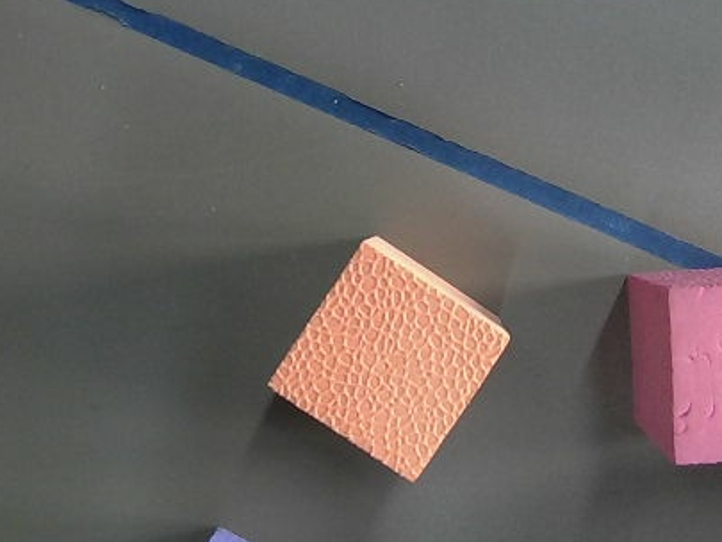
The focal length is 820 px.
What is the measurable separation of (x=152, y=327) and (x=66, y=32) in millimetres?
123

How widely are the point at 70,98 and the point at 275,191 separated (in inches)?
3.55

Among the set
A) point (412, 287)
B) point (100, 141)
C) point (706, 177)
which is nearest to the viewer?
point (412, 287)

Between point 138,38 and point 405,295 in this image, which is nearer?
point 405,295

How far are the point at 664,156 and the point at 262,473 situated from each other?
0.209m

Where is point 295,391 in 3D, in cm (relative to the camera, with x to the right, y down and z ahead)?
(-2.2, 4.0, 28.1)

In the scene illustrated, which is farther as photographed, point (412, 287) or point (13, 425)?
point (13, 425)

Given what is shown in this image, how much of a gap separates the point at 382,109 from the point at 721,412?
0.171m

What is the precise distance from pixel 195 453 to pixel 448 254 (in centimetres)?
13.2

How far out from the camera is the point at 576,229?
0.327m

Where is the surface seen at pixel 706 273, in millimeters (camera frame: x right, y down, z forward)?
(133, 1, 308)

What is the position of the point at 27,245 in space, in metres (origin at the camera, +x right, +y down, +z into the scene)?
(-0.135, -0.011, 0.348)

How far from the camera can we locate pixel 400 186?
0.333 m

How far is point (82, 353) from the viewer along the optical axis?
1.144ft

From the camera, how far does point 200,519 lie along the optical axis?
13.74 inches

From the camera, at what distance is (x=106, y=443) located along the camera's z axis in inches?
13.78

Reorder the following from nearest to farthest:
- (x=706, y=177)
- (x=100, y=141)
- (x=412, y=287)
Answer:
(x=412, y=287) → (x=706, y=177) → (x=100, y=141)

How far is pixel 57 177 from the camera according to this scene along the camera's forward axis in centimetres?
34.5

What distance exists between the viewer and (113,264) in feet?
1.132

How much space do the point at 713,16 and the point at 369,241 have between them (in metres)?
0.170

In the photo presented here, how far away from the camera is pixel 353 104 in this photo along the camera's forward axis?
1.089 feet

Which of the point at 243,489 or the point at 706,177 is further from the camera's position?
the point at 243,489

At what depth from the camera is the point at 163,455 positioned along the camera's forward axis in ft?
1.143
